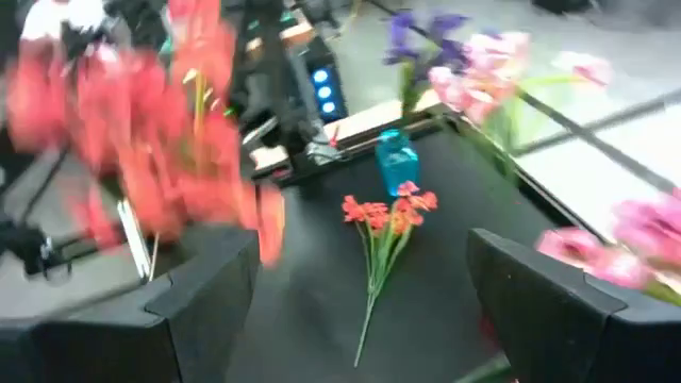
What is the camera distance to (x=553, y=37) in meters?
2.570

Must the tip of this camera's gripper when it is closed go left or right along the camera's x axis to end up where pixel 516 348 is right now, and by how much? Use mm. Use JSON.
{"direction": "right", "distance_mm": 33}

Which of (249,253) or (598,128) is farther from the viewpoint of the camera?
(598,128)

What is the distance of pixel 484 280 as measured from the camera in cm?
9.6

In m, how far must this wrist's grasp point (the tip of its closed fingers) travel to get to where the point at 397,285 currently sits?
0.460

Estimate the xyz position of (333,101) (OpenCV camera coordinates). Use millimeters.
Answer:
(-30, -578, 2312)

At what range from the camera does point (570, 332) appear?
0.216 ft

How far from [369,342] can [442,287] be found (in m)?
0.136

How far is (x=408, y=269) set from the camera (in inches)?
21.95

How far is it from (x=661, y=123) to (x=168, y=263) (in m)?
2.354

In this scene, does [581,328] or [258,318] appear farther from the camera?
[258,318]

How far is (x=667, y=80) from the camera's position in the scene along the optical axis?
6.406 ft

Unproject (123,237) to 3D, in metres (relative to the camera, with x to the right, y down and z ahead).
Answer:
(-0.479, 0.112, 0.766)

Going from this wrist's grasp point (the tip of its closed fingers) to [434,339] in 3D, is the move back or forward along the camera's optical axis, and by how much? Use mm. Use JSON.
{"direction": "forward", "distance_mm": 361}

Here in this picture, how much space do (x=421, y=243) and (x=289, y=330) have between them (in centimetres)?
25.8

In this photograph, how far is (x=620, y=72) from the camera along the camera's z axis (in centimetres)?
208.7

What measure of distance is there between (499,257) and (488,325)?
447 millimetres

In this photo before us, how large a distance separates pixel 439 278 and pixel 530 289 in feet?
1.595

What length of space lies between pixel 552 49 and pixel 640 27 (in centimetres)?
59.9

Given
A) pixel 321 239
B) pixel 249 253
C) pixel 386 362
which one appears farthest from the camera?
pixel 321 239

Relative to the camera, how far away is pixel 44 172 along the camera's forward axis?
120.02 inches

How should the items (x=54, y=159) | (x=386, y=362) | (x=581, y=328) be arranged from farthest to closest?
(x=54, y=159) > (x=386, y=362) > (x=581, y=328)

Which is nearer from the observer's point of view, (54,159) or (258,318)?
(258,318)

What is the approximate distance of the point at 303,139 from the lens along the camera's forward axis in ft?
2.365

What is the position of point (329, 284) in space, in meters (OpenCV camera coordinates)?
(-0.014, 0.160, 0.571)

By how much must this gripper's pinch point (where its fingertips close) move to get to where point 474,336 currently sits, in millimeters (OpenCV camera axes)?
(172, 182, 351)

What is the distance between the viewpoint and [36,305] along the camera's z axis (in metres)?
0.685
